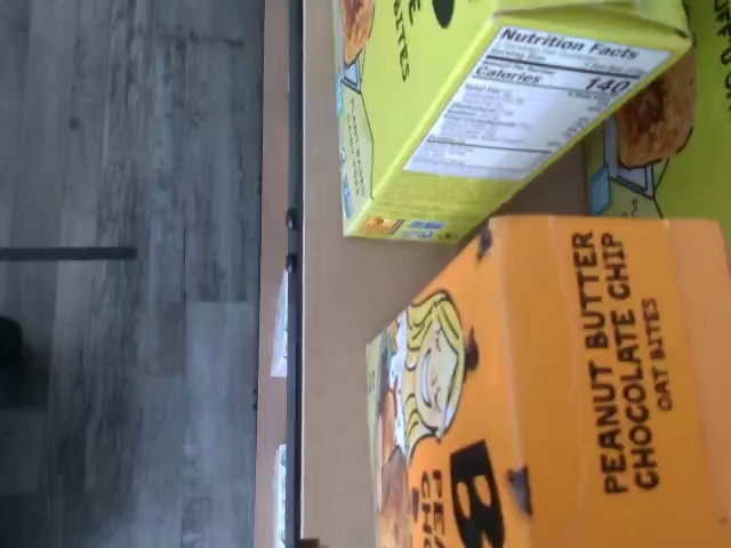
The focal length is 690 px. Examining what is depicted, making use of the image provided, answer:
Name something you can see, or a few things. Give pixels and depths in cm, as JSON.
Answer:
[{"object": "green box", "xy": [491, 103], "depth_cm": 17.3}, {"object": "tan board", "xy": [332, 344], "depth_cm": 26.5}]

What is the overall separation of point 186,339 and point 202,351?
0.086 ft

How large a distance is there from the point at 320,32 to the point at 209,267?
2.271ft

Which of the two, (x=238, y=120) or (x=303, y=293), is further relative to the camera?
(x=238, y=120)

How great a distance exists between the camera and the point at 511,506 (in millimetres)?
119

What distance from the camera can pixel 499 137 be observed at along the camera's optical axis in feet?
0.627

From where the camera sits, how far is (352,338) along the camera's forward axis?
0.266m

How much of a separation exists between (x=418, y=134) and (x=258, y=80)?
0.912 m

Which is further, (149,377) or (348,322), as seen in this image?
(149,377)

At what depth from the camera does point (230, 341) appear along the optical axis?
3.062ft

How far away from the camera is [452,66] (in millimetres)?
161

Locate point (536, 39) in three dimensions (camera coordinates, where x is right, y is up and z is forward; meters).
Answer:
(0.034, 0.052, 0.147)

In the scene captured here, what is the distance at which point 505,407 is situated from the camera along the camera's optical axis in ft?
0.399

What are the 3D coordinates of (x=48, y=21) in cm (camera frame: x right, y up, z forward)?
(-47.7, 38.7, 101.0)

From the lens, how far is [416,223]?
25.9 centimetres

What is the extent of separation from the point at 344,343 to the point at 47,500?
29.22 inches

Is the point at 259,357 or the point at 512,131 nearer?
the point at 512,131

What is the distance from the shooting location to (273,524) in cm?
79.5
